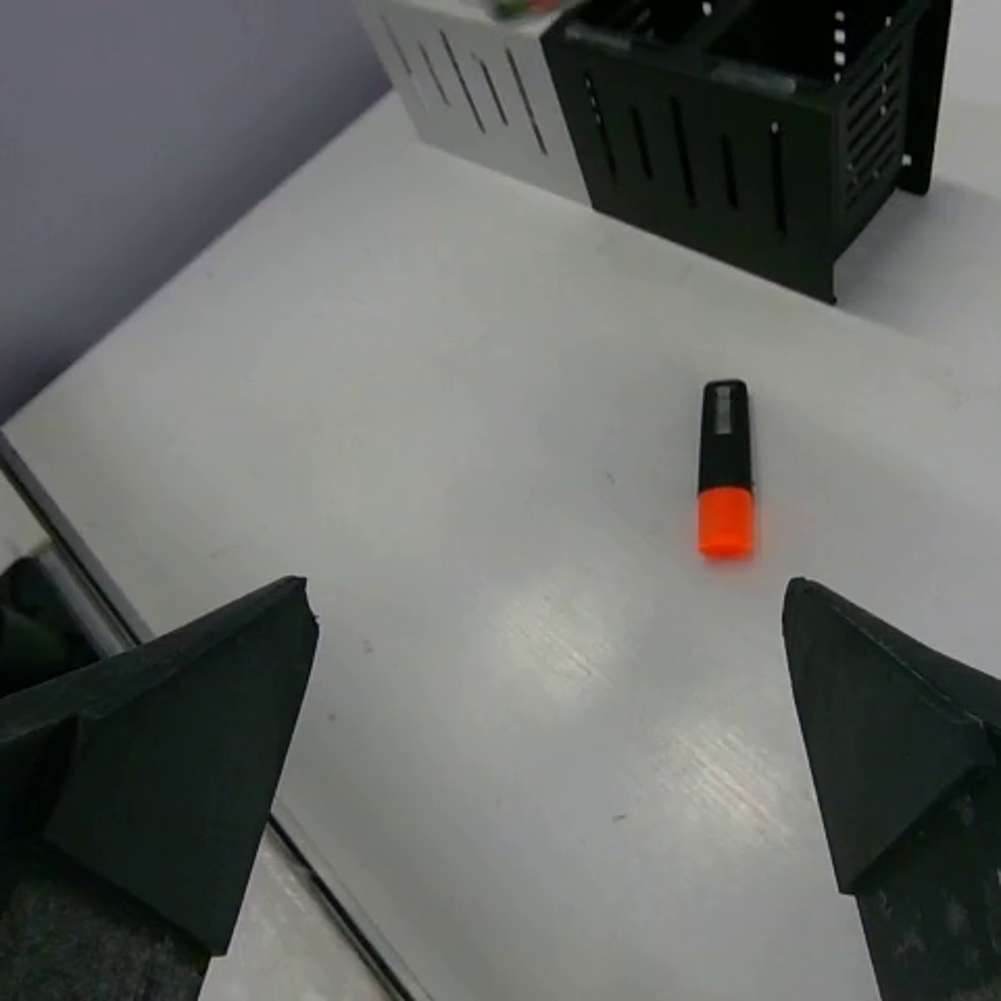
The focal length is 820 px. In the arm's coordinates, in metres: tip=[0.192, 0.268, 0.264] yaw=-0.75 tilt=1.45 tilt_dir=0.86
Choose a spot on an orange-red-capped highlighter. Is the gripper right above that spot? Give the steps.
Orange-red-capped highlighter: at (722, 447)
Going straight down, the gripper lands at: (729, 842)
Gap right in the image ≈ 0.017 m
Gap up in the image ≈ 0.189 m
Image right, in the arm's axes = (cos(yaw), sin(yaw)) = (cos(-0.75), sin(-0.75)) = (0.732, -0.682)
Image up, in the arm's axes = (-sin(yaw), cos(yaw)) = (0.682, 0.732)
Move = gap right · image right + gap up · image up = 0.017 · (0.732, -0.682) + 0.189 · (0.682, 0.732) = (0.141, 0.127) m
Goal = tip + move = (0.192, 0.268) + (0.141, 0.127) = (0.333, 0.395) m
Length of the move = √(0.141² + 0.127²) = 0.190 m
Lined up (within 0.02 m)? 0.190 ≥ 0.02, so no
